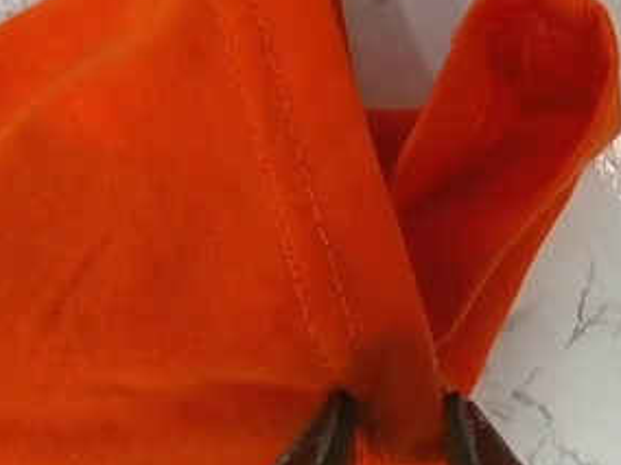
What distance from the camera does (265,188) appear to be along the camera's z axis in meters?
0.154

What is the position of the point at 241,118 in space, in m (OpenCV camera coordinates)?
(-0.012, -0.020, 0.154)

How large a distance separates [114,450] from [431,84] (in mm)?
93

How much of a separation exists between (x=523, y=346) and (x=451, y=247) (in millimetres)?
28

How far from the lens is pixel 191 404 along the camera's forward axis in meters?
0.165

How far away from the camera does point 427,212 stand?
0.152 meters

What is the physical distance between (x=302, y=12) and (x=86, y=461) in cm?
9.5

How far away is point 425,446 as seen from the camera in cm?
15.0

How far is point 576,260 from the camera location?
0.157m

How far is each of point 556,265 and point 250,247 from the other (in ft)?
0.187

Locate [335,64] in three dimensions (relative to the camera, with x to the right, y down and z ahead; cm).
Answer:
(0.5, -2.9, 14.9)

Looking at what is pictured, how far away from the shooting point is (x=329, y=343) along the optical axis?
0.505 feet

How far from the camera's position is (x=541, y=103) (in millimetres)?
149

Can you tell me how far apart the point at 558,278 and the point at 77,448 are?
0.099m

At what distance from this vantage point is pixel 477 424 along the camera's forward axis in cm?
12.8

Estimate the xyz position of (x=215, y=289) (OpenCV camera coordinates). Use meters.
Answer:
(-0.017, 0.011, 0.159)

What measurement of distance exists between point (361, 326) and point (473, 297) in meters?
0.020

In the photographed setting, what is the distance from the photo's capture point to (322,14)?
149 mm
